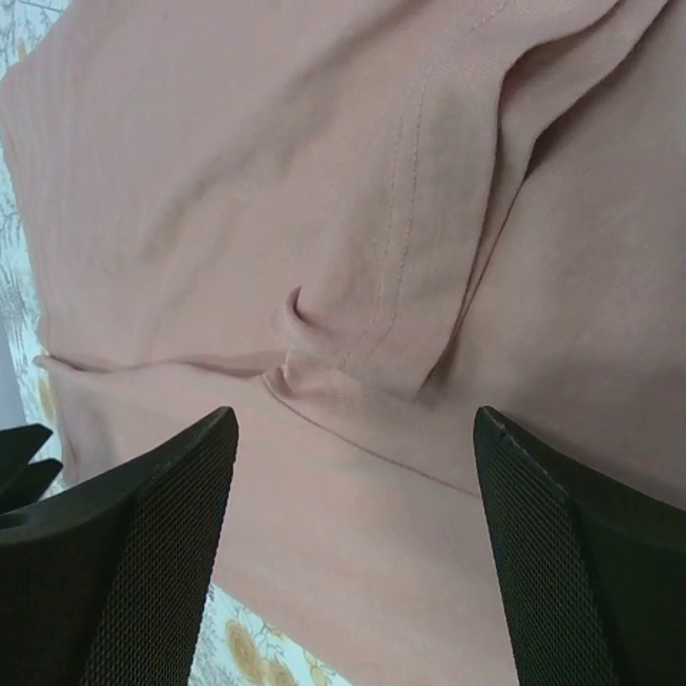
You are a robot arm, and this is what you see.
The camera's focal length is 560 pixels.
In image terms, is the floral cloth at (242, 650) left of the end effector? (Y/N)
Y.

